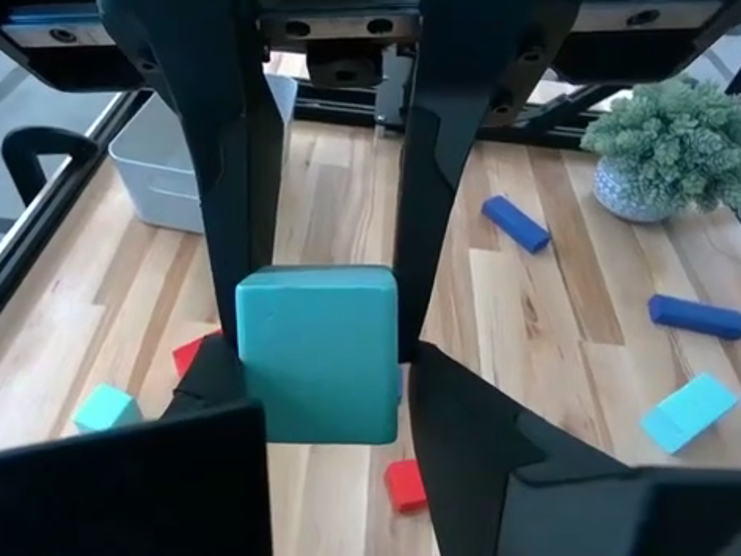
From the lens, the teal block at (x=317, y=310) is about 0.093 m away.
Measured across, the teal block at (x=317, y=310) comes to 0.029 m.
The direct distance between the red block at (x=404, y=486) and the small purple-blue rectangular block at (x=526, y=231) works out to 0.299 m.
From the camera's viewpoint, the closer of the red block at (x=404, y=486) and the small purple-blue rectangular block at (x=526, y=231) is the red block.
